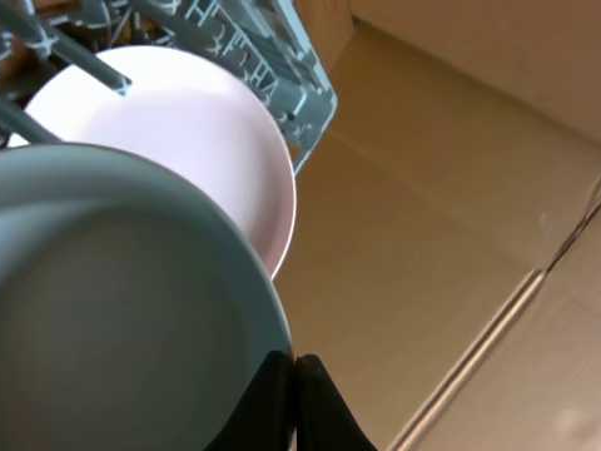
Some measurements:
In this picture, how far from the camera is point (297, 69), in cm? Roughly 43.4 cm.
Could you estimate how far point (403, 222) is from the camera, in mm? Depth: 662 mm.
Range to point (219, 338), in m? It's about 0.122 m away.
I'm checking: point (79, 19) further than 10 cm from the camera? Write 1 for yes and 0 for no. 1
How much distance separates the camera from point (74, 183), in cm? It's about 11.4 cm away.
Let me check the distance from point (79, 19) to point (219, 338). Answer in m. Roughly 0.236 m in a straight line.
